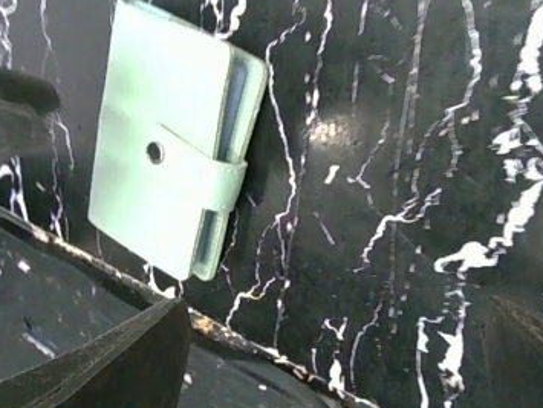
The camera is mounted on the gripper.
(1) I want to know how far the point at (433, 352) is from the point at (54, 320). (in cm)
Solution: Around 26.0 centimetres.
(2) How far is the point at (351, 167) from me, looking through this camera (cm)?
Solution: Estimated at 22.6 centimetres.
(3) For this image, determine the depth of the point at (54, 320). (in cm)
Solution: About 38.8 centimetres.
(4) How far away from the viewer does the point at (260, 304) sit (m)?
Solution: Maybe 0.270 metres.
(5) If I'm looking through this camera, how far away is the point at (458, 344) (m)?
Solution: 0.211 metres, roughly.
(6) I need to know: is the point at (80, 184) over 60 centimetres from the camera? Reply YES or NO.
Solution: NO
